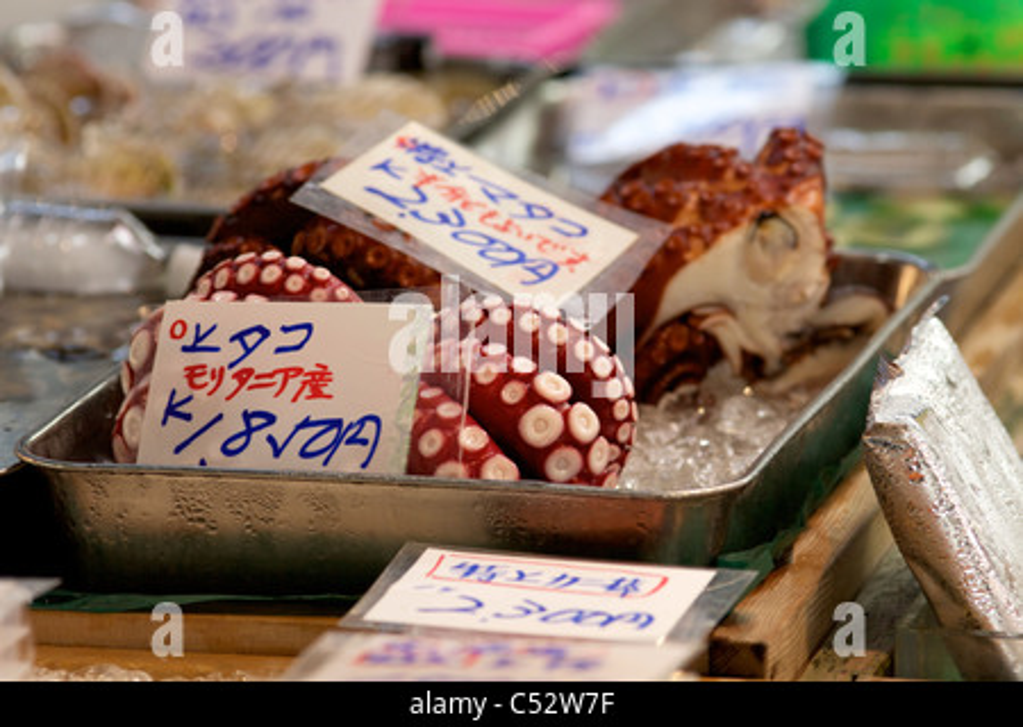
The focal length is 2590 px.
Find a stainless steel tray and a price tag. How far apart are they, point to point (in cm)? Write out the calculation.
Stainless steel tray: pixel (428, 507), depth ≈ 123.4 cm
Price tag: pixel (485, 659), depth ≈ 111.5 cm
Difference across the image ≈ 6.5 cm
Depth difference = 123.4 - 111.5 = 11.9 cm
Distance = √(difference across the image² + depth difference²) = √(6.5² + 11.9²) = 13.6 cm
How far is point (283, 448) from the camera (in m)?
1.290
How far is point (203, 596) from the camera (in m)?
1.281
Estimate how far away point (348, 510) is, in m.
1.246
